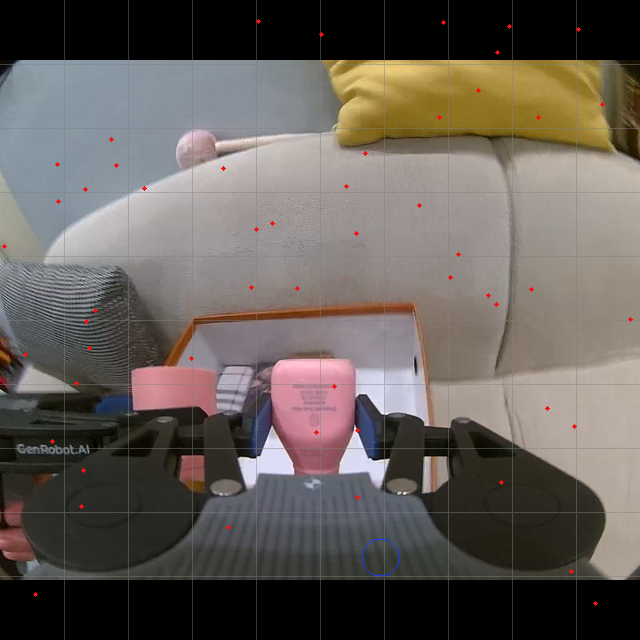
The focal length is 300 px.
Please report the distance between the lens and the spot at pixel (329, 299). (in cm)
31.4 centimeters from the camera.
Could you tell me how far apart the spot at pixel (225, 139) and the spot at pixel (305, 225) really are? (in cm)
Around 26.0 centimeters, point to point.
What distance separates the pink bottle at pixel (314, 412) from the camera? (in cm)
That's 11.7 centimeters.
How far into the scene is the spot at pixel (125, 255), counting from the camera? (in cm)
Around 33.2 centimeters.
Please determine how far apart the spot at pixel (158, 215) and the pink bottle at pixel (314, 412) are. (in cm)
About 32.3 centimeters.
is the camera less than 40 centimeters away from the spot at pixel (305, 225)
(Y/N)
Y.
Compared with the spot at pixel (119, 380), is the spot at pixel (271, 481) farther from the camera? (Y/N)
N.
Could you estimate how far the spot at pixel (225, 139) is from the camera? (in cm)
Depth: 38.0 centimeters.
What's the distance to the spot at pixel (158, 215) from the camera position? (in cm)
Roughly 30.4 centimeters.
